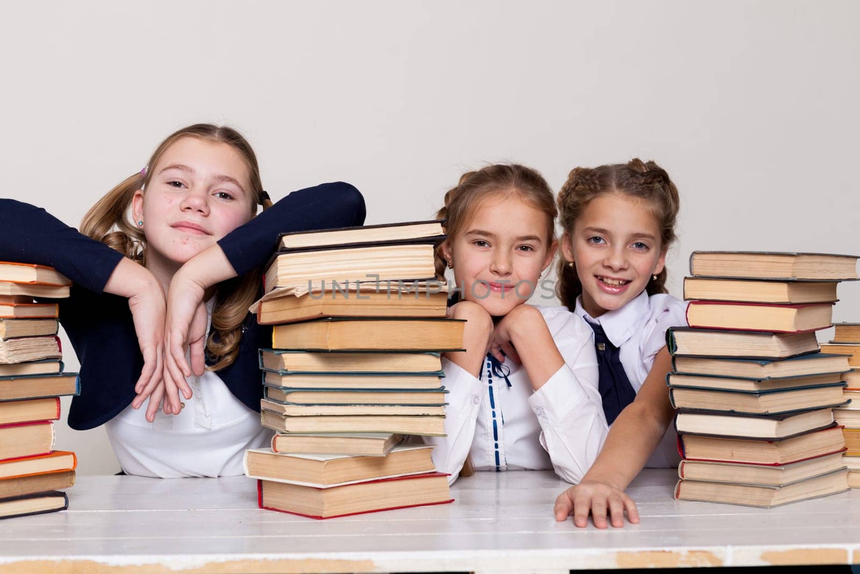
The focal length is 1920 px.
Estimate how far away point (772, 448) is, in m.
2.028
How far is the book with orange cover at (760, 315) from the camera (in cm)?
201.0
